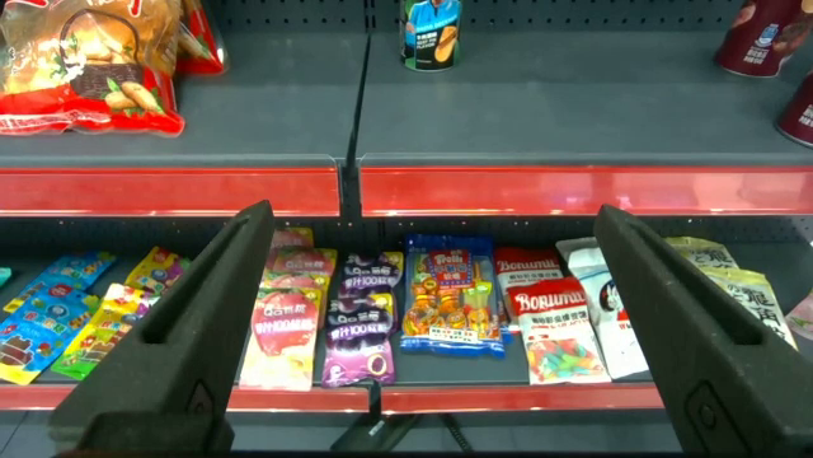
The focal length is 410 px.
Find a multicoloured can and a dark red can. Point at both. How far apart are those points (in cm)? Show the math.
Multicoloured can: pixel (424, 48), depth ~ 43.0 cm
Dark red can: pixel (769, 31), depth ~ 40.0 cm
Offset in the image plane ~ 33.3 cm
Depth offset = 43.0 - 40.0 = 3.0 cm
Distance = sqrt(offset in the image plane**2 + depth offset**2) = sqrt(33.3**2 + 3.0**2) = 33.4 cm
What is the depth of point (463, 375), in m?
0.611
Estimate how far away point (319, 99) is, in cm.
40.1
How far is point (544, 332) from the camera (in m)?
0.633
